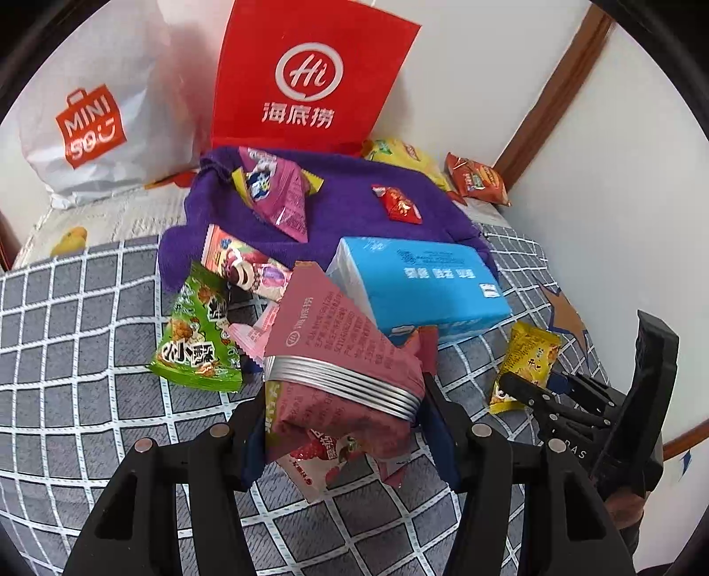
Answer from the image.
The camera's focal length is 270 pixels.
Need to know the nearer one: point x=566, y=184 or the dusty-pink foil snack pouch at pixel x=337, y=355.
The dusty-pink foil snack pouch at pixel x=337, y=355.
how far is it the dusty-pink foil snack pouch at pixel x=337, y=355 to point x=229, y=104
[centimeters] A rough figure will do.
~34 centimeters.
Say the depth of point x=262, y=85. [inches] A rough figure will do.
~9 inches.
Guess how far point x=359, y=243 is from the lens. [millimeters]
~208 millimeters.
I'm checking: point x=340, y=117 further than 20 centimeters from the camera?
Yes.
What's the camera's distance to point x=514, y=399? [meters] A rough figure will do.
~0.20 meters.
